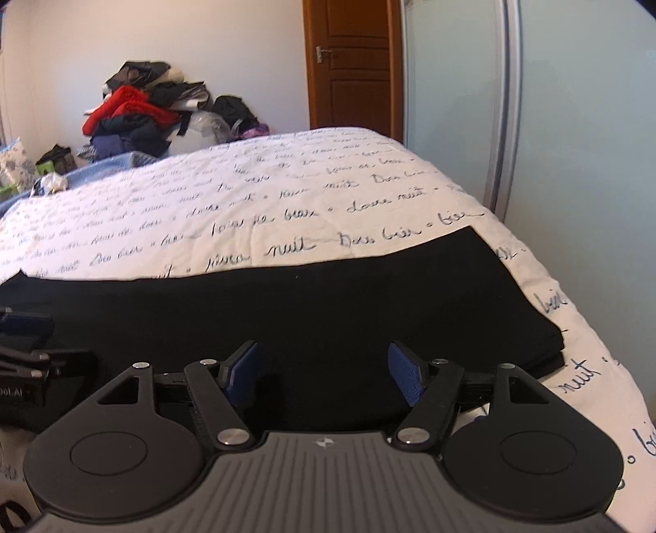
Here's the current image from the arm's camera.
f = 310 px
### Which one is closer to the lens, point (127, 137) or the wooden door seen at (353, 62), in this image?
point (127, 137)

### Give me the depth of point (537, 323). Answer in mm. A rough figure will do. Number only.
155

### Give the depth of point (379, 110) relative to the camera. Answer in mm. A rough figure will do. Number only.
2285

### So how far away from us is point (558, 164) in this picture (mm)? A rough figure will do. Number only.
522

### I need to know if point (548, 296) is closer than 100 mm to the camera.
No

